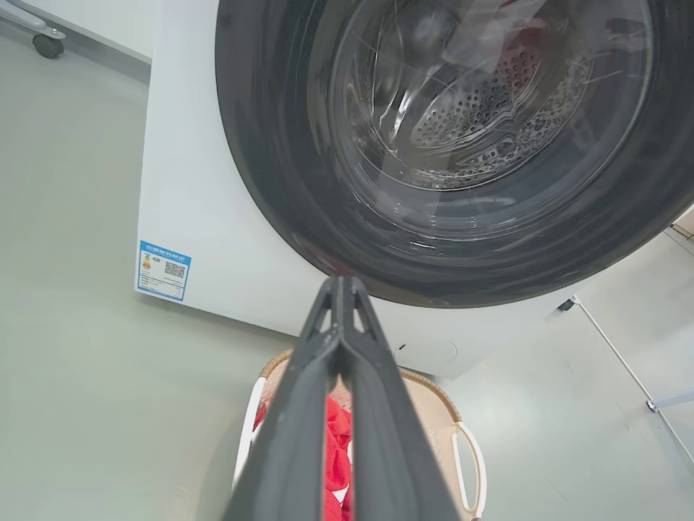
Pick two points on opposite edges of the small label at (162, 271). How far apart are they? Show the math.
True size ≈ 7.0 cm
Opposite edges: (139, 265), (187, 279)
Size in the image = sqrt((187 - 139)^2 + (279 - 265)^2) = 50 px
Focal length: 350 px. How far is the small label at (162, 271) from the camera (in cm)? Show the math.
Distance = focal length * true size / size in the image = 350 * 7.0 / 50 = 49.0 cm
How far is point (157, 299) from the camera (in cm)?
59.0
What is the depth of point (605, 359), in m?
1.14
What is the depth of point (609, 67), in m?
0.32
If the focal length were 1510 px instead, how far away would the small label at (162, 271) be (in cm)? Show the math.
Distance = focal length * true size / size in the image = 1510 * 7.0 / 50 = 211.4 cm
